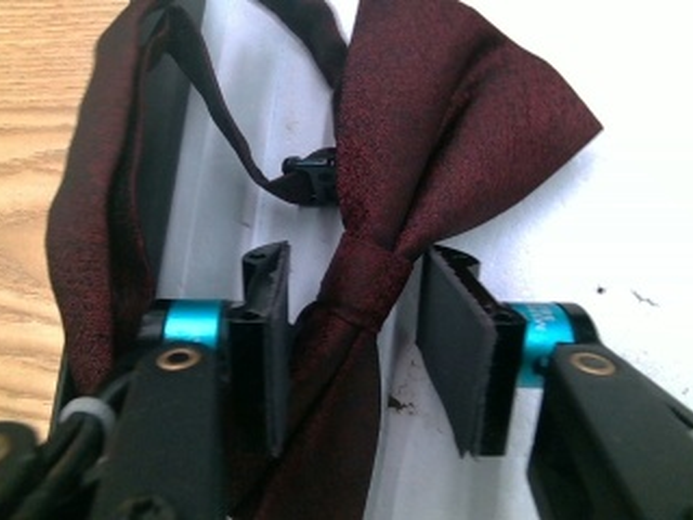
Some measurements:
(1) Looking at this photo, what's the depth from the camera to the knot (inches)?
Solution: 3.4 inches.
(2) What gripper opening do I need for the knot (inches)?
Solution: 0.5 inches.
